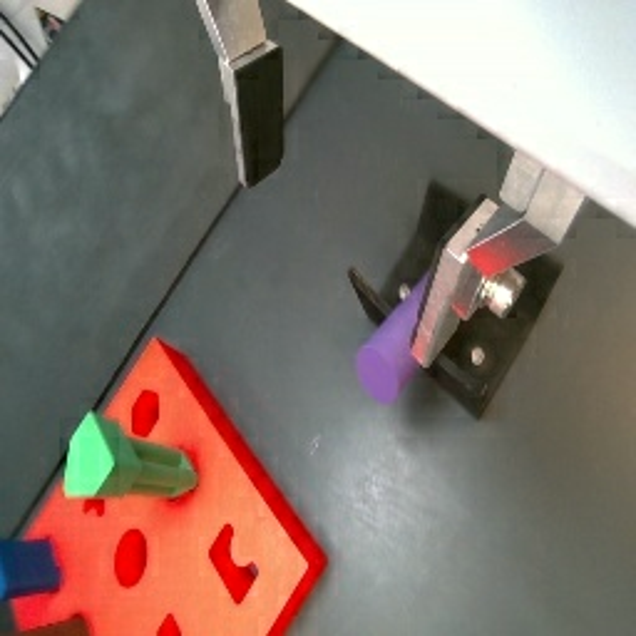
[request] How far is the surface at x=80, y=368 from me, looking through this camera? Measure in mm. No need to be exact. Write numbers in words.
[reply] Four hundred forty-eight millimetres
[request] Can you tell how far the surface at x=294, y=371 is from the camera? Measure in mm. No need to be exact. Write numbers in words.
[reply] Three hundred eighty-six millimetres
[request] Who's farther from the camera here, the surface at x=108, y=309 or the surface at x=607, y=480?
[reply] The surface at x=108, y=309
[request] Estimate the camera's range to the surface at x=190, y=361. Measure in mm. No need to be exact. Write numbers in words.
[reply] Four hundred thirty millimetres
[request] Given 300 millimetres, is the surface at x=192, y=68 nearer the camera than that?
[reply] Nope
